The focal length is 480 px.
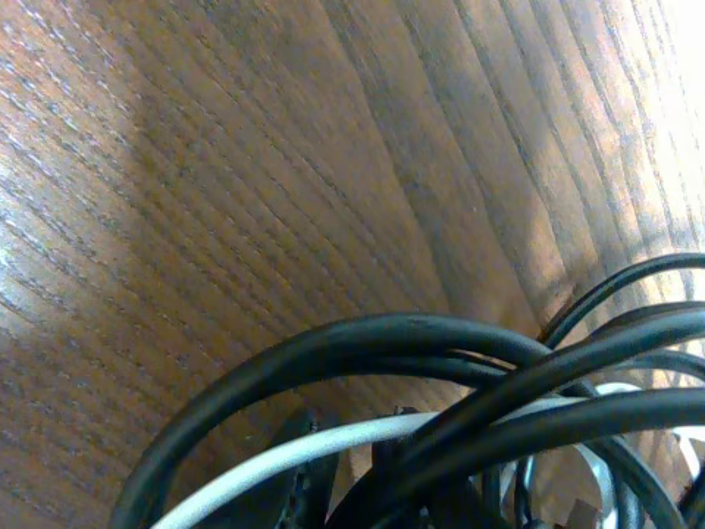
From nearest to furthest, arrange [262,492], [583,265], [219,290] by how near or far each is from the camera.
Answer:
[262,492]
[219,290]
[583,265]

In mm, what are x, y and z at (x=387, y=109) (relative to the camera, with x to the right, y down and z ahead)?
(7, -31, 94)

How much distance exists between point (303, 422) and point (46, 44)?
7.1cm

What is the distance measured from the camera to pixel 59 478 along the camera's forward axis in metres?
0.076

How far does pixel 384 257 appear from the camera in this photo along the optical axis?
10.0cm

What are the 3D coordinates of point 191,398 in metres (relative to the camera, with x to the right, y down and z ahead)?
(-0.029, 0.024, 0.085)

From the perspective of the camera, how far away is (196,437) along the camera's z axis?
0.267ft

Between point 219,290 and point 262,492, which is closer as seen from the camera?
point 262,492

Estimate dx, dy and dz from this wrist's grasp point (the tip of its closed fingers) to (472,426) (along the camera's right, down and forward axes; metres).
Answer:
(0.020, -0.009, -0.021)

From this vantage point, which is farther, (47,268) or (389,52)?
(389,52)

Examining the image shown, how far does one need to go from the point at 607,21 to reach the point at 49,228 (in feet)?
0.442

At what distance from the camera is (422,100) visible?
0.322ft

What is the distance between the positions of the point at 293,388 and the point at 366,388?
17mm

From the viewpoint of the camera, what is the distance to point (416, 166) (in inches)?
3.95

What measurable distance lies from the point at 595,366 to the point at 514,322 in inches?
1.85

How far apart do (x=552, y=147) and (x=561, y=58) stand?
0.021 meters

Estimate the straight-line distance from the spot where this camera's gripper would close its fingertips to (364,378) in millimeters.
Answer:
12

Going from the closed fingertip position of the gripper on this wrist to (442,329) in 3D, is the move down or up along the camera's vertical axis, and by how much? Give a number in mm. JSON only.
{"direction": "up", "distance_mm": 22}

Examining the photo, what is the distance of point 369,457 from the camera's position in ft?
0.347

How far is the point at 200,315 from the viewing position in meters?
0.083

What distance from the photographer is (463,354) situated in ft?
0.292

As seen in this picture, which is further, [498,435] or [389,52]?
[389,52]

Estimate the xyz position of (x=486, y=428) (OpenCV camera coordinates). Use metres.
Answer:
(0.021, 0.025, 0.073)

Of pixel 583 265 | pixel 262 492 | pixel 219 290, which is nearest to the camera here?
pixel 262 492

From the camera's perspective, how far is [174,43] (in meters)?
0.074

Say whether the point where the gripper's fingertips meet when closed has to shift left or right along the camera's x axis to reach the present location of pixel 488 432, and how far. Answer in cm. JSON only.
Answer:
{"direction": "right", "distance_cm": 2.2}
